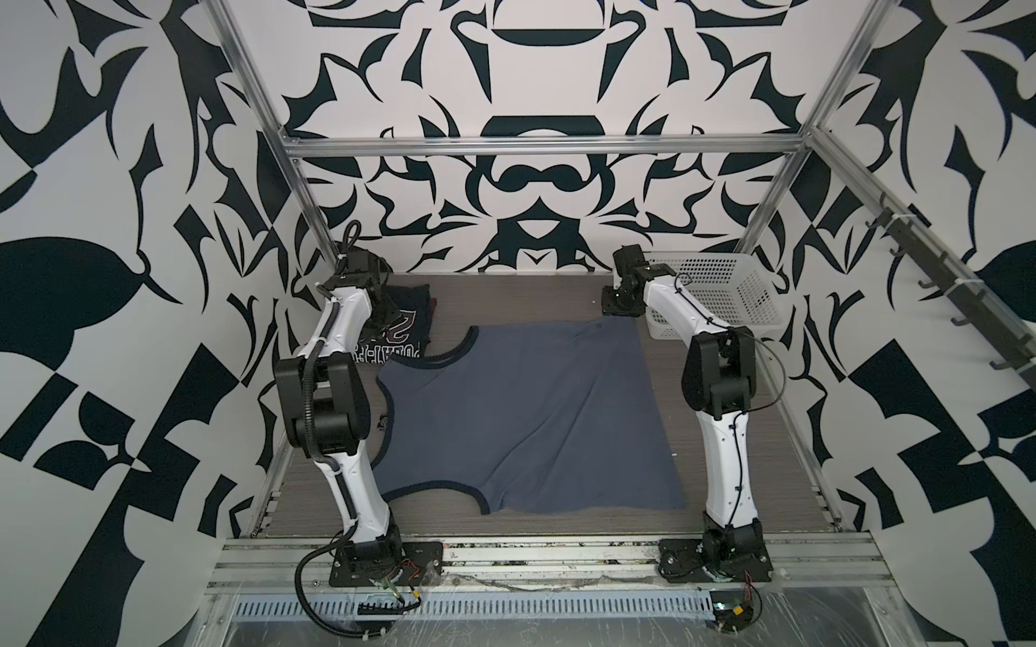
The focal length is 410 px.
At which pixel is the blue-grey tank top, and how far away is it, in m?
(574, 417), 0.929 m
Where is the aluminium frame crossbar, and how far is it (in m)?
(477, 145), 0.973 m
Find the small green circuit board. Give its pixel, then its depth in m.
(732, 611), 0.711 m
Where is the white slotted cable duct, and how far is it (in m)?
(495, 605), 0.714 m
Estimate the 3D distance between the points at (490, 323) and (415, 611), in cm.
63.5
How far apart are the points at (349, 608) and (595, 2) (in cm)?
117.6
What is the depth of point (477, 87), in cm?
86.8
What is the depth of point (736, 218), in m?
1.142
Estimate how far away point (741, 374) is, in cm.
62.6
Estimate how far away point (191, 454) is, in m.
0.702
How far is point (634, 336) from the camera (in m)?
1.092
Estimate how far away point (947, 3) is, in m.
0.676
